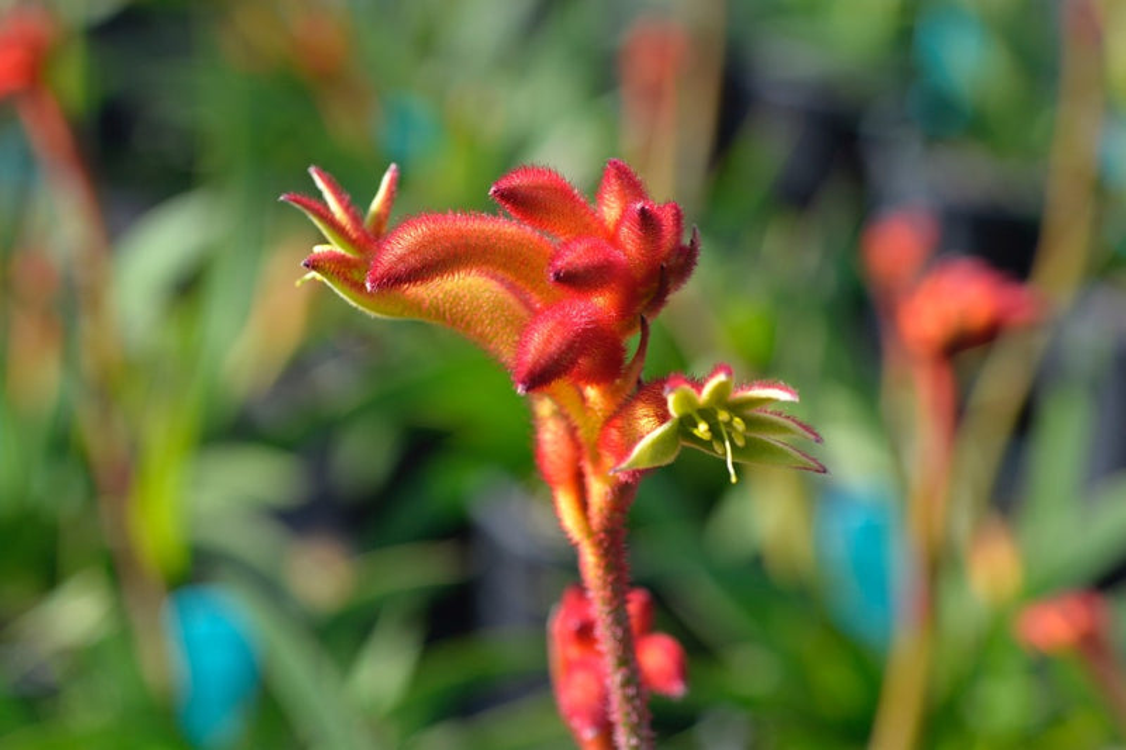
What's the distance from my viewpoint to the kangaroo paw flower located at column 710, row 424 in centimeters? No need to be exact. Just the number.
26

